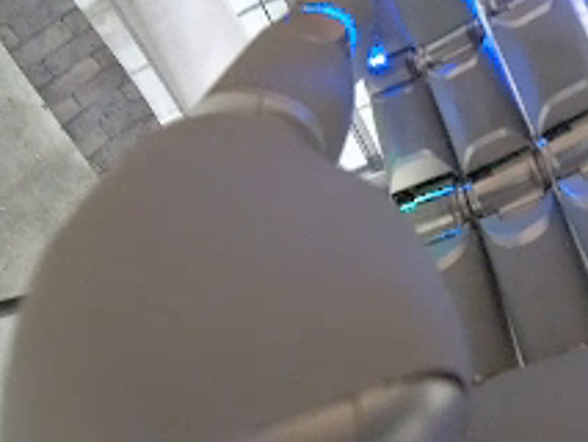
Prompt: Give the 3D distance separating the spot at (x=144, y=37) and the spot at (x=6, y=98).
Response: Somewhere around 0.240 metres.

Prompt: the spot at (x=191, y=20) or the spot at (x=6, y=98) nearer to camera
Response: The spot at (x=191, y=20).

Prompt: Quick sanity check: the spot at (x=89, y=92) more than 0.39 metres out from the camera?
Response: Yes

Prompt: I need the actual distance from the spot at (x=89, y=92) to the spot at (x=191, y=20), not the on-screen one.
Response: Around 0.242 metres, point to point.

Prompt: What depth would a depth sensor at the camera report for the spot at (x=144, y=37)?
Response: The spot at (x=144, y=37) sits about 0.716 metres away.

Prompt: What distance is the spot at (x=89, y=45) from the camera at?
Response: Around 0.783 metres.

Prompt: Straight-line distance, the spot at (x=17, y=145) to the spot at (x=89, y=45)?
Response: That's roughly 0.167 metres.

